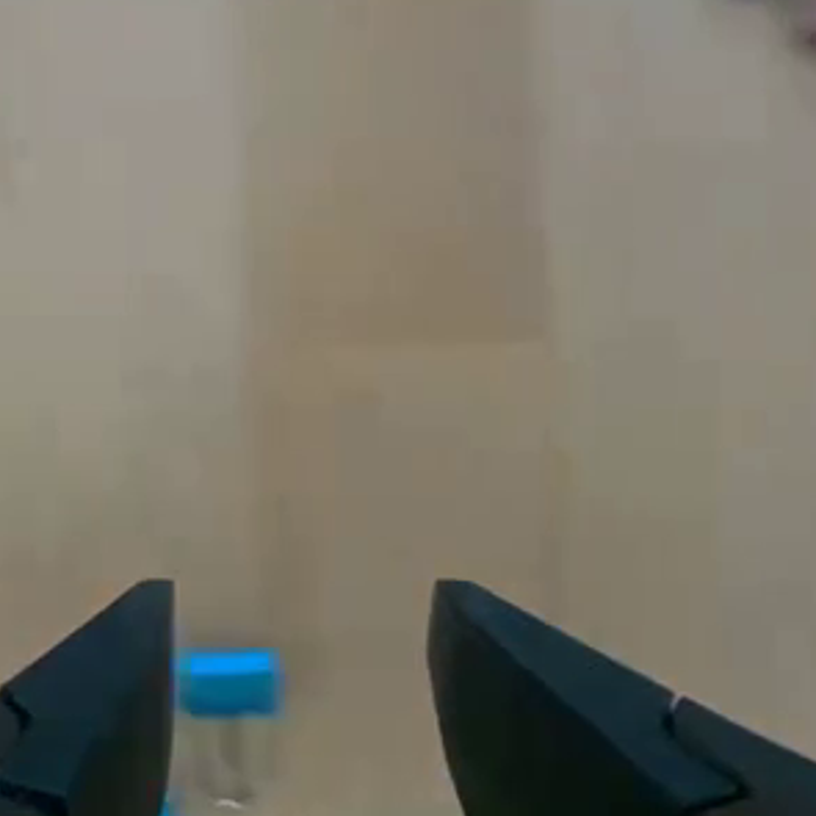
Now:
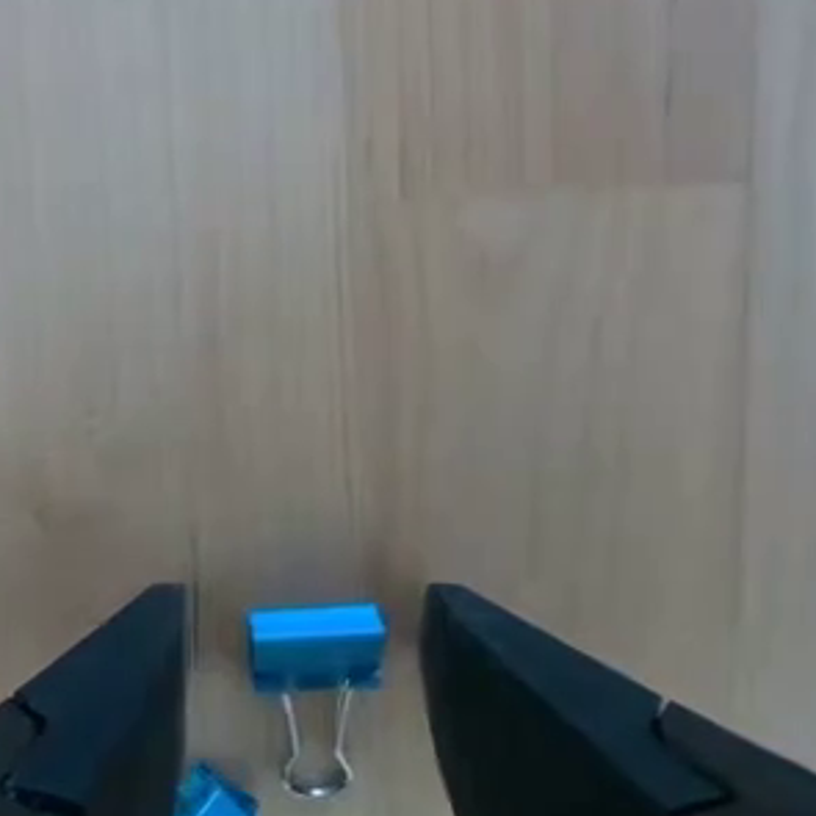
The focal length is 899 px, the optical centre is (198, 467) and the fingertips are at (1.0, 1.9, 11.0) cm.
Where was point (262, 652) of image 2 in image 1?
[188, 684]
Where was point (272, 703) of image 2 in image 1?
[197, 728]
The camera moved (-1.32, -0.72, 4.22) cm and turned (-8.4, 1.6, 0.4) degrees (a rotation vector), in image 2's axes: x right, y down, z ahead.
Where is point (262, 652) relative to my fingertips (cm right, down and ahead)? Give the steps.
Same point in image 1: (188, 684)
Lens distortion: small
Without the rotation = (188, 684) rotated by (8.4, -1.6, -0.4) degrees = (164, 549)
Shift in y = 549 - 652 = -103 px
Pixels from centre = 549 - 467 = 82 px
Depth = (focal length × move down - pixels from centre × move ahead) / shift = (899 × (-0.72) - 82 × 4.22) / (-103) = (-647.28 - 346.04) / (-103) = -993.32 / (-103) = 9.6 cm
Right of the camera = (x - centre x) × depth / focal length = (262 - 198) × 9.6 / 899 = 0.7 cm
Down from the camera = (y - centre y) × depth / focal length = (652 - 467) × 9.6 / 899 = 2.0 cm
From the fingertips = (right, down, depth) - fingertips = (0.7, 2.0, 9.6) - (1.0, 1.9, 11.0) = (-0.3, 0.1, -1.4) cm
Between the fingers? yes
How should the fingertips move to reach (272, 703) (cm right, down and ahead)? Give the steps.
Same point in image 1: (197, 728)
Lens distortion: small
Without the rotation = (197, 728) rotated by (8.4, -1.6, -0.4) degrees = (174, 590)
Shift in y = 590 - 703 = -113 px
Pixels from centre = 590 - 467 = 123 px
Depth = (focal length × move down - pixels from centre × move ahead) / shift = (899 × (-0.72) - 123 × 4.22) / (-113) = (-647.28 - 519.06) / (-113) = -1166.34 / (-113) = 10.3 cm
Right of the camera = (x - centre x) × depth / focal length = (272 - 198) × 10.3 / 899 = 0.8 cm
Down from the camera = (y - centre y) × depth / focal length = (703 - 467) × 10.3 / 899 = 2.7 cm
From the fingertips = (right, down, depth) - fingertips = (0.8, 2.7, 10.3) - (1.0, 1.9, 11.0) = (-0.2, 0.8, -0.7) cm
Between the fingers? yes
